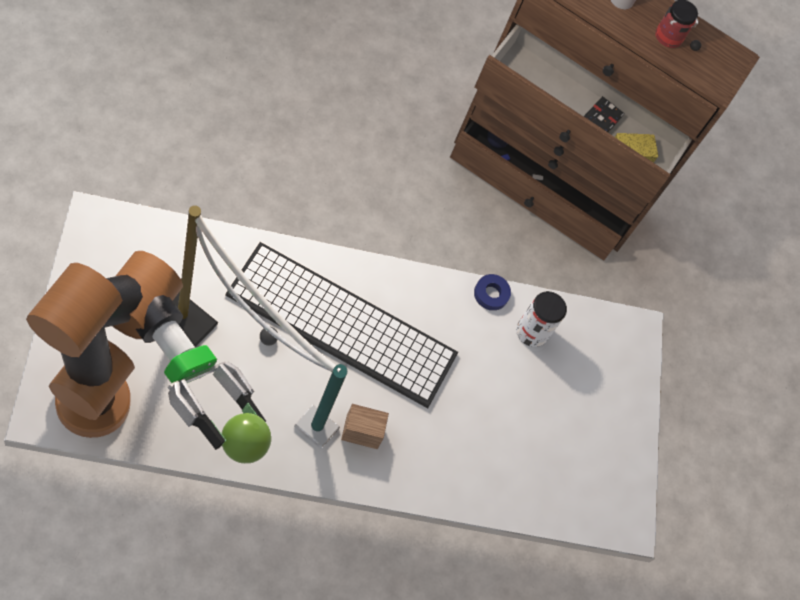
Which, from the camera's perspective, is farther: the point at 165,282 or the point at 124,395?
the point at 124,395

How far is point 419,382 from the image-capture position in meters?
2.42

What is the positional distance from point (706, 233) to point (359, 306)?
1639mm

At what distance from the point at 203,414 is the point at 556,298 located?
0.76 m

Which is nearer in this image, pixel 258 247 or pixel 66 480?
pixel 258 247

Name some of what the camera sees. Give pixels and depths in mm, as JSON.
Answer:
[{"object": "can", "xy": [541, 319], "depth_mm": 2407}]

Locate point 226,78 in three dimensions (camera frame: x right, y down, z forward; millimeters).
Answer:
(-490, -625, 3664)

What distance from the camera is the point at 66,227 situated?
242.5 cm

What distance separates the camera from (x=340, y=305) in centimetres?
245.0

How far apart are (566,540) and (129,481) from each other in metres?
1.22

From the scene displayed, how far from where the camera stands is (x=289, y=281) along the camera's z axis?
8.049 ft

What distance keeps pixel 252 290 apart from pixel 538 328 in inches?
23.87

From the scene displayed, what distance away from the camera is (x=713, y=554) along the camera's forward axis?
334.3cm

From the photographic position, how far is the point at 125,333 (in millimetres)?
2108

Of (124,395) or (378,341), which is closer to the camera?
(124,395)

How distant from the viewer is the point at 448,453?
2385mm

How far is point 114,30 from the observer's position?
144.00 inches

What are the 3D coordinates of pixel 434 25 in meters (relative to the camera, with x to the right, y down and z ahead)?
(0.103, -0.823, 3.890)
